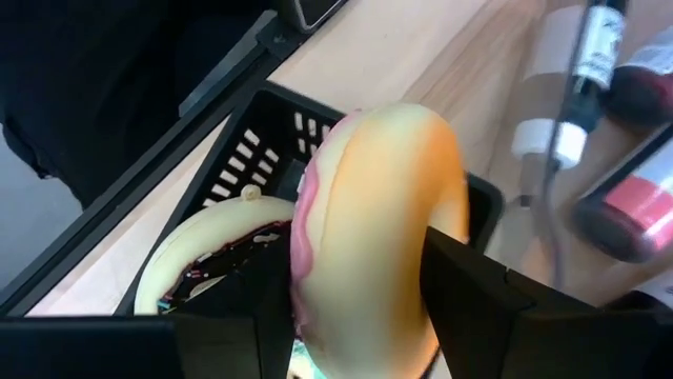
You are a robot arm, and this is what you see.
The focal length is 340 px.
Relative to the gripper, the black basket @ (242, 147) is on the left.
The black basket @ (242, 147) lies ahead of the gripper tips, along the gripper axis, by 65 millimetres.
